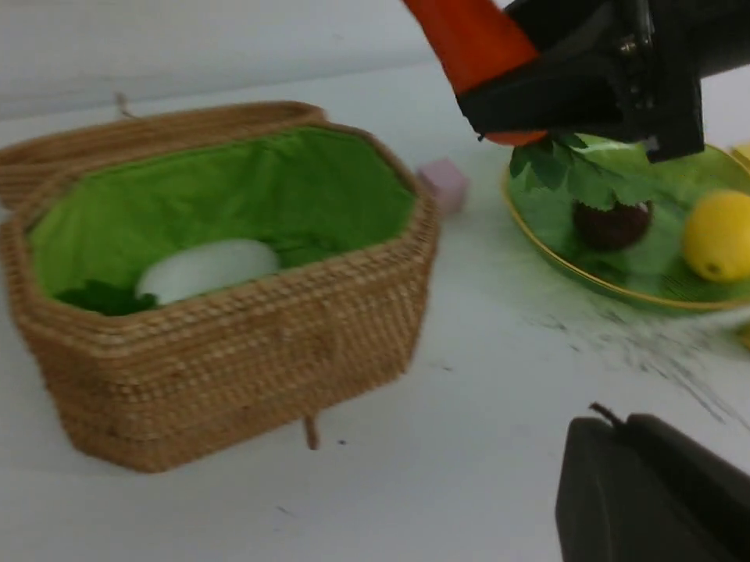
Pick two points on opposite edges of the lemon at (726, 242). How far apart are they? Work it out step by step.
Real span ~ 7.8 cm
Endpoints: (721, 282), (734, 191)
Apparent span = sqrt((734 - 721)**2 + (282 - 191)**2) = 92 px
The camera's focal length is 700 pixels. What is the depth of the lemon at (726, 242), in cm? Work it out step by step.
Depth = focal length * real span / apparent span = 700 * 7.8 / 92 = 59.3 cm
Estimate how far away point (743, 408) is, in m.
0.507
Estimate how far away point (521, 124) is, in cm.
32.1
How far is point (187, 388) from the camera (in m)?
0.389
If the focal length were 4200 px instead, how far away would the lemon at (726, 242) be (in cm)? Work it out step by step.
Depth = focal length * real span / apparent span = 4200 * 7.8 / 92 = 356.1 cm
